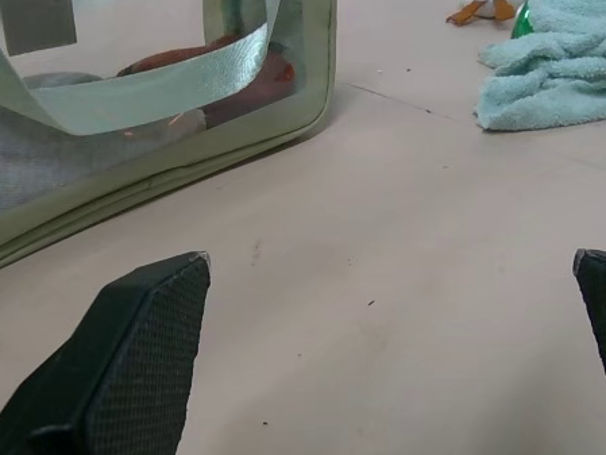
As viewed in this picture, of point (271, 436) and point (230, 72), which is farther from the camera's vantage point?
point (230, 72)

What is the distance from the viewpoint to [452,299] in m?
0.211

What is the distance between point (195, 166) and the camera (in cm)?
27.9

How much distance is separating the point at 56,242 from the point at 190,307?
181 millimetres

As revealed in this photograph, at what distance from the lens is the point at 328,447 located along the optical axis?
0.529ft

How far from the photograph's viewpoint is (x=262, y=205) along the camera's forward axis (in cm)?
26.7

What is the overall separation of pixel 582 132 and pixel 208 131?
0.231m

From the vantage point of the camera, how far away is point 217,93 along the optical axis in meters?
0.255

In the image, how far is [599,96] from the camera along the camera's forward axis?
35.0 cm

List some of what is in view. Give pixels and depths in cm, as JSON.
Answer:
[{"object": "pouch", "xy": [119, 91], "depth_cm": 22.7}]

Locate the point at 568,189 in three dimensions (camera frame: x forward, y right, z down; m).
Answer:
(0.277, 0.143, -0.020)

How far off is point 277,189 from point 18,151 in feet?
0.383

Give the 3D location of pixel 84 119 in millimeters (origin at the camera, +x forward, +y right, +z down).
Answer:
(219, -87, -43)

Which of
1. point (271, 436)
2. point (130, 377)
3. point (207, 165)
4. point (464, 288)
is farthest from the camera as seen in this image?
point (207, 165)

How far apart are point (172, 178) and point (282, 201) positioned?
0.186 ft

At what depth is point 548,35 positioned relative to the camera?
14.63 inches

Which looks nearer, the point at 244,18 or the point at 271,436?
the point at 271,436

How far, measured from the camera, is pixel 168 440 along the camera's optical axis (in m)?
0.079
